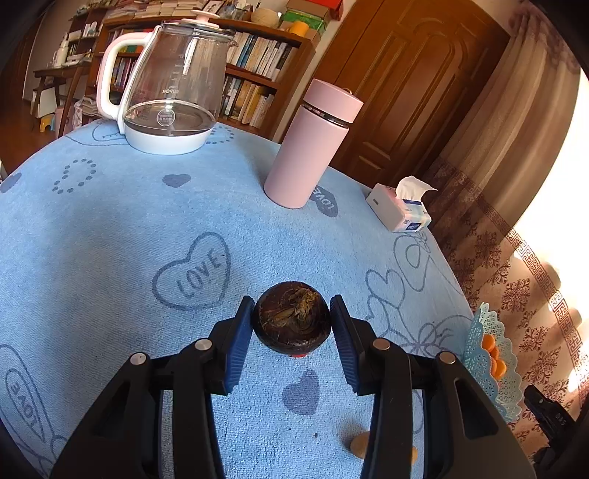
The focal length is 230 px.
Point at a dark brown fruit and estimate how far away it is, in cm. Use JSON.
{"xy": [292, 319], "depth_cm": 10.7}
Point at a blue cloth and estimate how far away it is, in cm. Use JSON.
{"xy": [110, 228], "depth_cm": 14.8}
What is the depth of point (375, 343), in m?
0.077
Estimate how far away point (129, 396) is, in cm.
4.5
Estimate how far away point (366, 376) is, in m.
0.066
